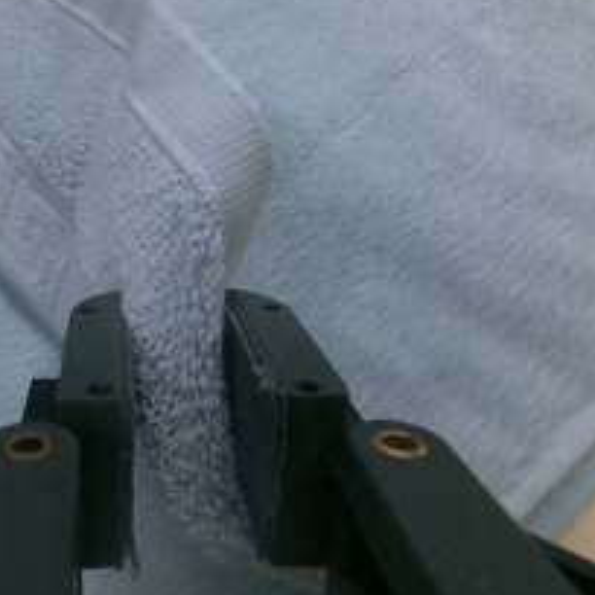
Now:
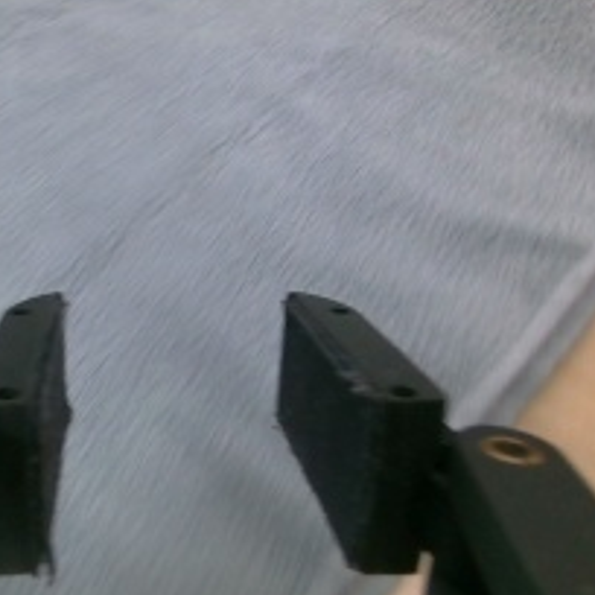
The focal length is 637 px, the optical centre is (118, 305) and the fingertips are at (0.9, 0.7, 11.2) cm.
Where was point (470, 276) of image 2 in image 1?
out of view
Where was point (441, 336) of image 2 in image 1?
out of view
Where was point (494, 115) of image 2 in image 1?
out of view
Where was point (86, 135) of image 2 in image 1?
[259, 58]
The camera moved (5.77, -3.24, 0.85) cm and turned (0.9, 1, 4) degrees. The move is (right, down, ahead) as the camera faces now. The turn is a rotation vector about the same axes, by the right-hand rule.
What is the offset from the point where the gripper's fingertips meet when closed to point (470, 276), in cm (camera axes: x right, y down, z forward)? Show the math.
Match in image 1: out of view, so can't triangulate
Estimated depth ≈ 17.5 cm
Right of the camera = (x - centre x) × depth / focal length = (470 - 118) × 17.5 / 637 = 9.7 cm
Down from the camera = (y - centre y) × depth / focal length = (276 - 305) × 17.5 / 637 = -0.8 cm
Offset = (right, down, depth) - fingertips = (9.7, -0.8, 17.5) - (0.9, 0.7, 11.2) = (8.8, -1.5, 6.3) cm
Between the fingers? no
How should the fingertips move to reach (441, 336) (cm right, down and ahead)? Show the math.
Match in image 1: out of view, so can't triangulate
Estimated depth ≈ 16.7 cm
Right of the camera = (x - centre x) × depth / focal length = (441 - 118) × 16.7 / 637 = 8.5 cm
Down from the camera = (y - centre y) × depth / focal length = (336 - 305) × 16.7 / 637 = 0.8 cm
Offset = (right, down, depth) - fingertips = (8.5, 0.8, 16.7) - (0.9, 0.7, 11.2) = (7.6, 0.1, 5.5) cm
Between the fingers? no
